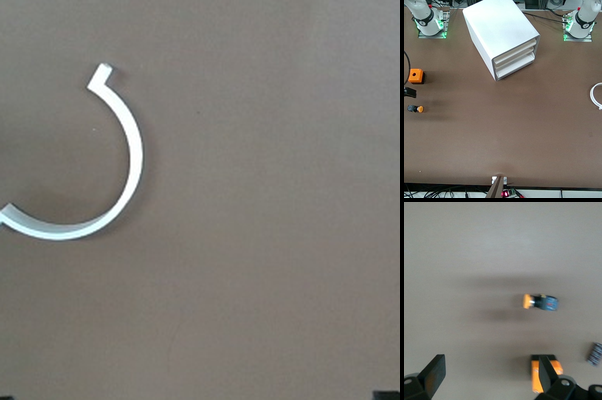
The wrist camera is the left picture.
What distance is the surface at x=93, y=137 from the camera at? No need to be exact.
Approximately 23 inches
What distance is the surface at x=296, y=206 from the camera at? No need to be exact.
Approximately 23 inches
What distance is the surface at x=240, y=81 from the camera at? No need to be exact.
Approximately 22 inches
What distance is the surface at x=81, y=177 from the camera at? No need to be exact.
Approximately 23 inches
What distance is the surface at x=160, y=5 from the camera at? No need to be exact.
Approximately 21 inches
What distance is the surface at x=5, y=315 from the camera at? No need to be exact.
Approximately 25 inches
